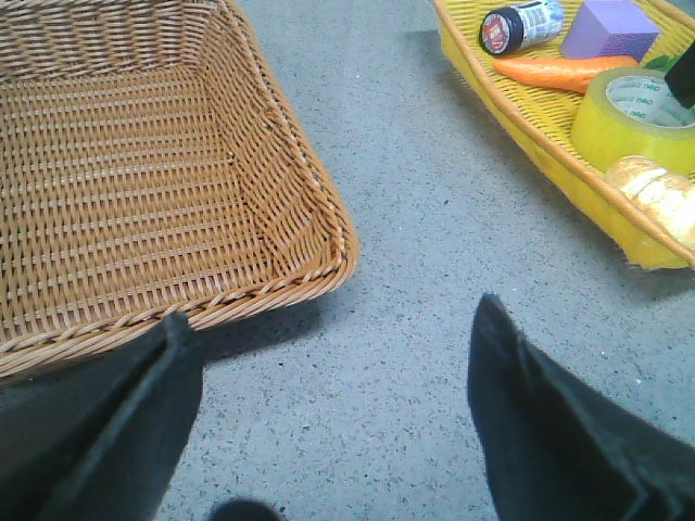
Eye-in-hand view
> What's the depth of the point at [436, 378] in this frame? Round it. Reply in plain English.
Close to 32 cm.
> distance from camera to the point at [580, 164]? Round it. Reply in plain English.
Around 38 cm.
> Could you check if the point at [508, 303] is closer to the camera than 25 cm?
No
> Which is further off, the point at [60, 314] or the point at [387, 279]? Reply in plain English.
The point at [387, 279] is the farther one.
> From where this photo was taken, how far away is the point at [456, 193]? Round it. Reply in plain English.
Somewhere near 44 cm.
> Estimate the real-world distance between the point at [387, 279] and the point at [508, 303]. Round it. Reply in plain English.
Best guess: 8 cm.
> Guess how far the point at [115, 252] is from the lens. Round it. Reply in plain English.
Maybe 33 cm.
